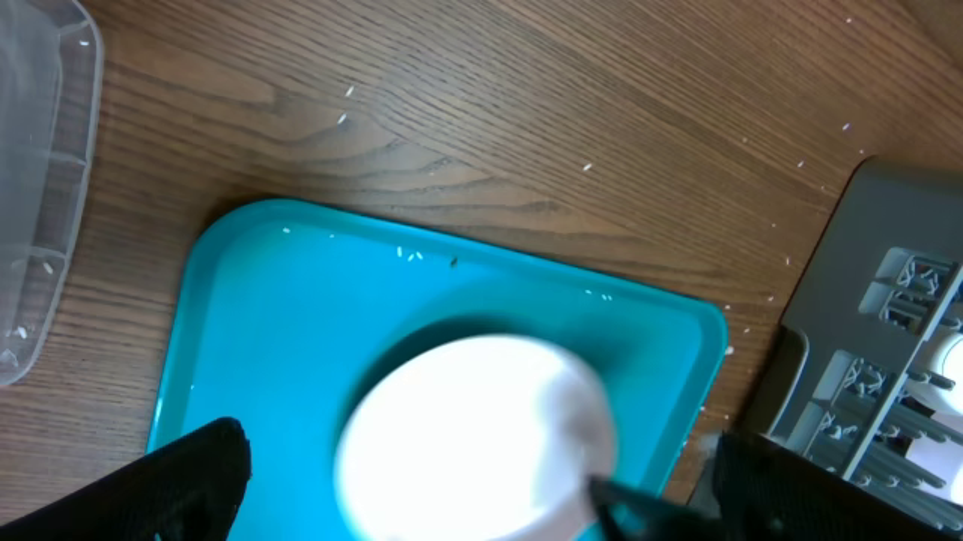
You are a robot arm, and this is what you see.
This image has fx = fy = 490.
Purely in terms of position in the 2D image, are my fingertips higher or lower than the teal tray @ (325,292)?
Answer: lower
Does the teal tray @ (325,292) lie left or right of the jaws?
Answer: left
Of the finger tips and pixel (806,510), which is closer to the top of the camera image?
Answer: the finger tips
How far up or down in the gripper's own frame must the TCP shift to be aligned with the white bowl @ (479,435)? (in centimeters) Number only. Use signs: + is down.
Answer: 18.7
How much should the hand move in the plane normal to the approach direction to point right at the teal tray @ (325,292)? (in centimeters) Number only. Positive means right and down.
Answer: [-9.2, 6.4]
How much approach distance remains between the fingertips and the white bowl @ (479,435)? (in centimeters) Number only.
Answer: 19.2
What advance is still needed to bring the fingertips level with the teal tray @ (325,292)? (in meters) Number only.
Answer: 0.180
